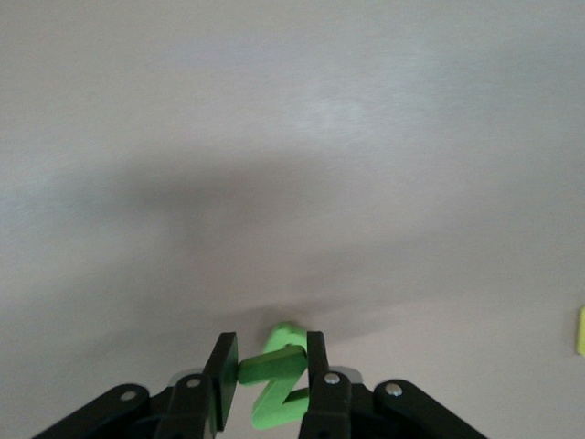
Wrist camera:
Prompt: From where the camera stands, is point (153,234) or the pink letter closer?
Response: not in this picture

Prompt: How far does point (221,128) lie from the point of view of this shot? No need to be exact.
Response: about 0.18 m

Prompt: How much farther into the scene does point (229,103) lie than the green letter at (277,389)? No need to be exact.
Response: about 0.03 m

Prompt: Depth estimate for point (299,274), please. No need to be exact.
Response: about 0.20 m

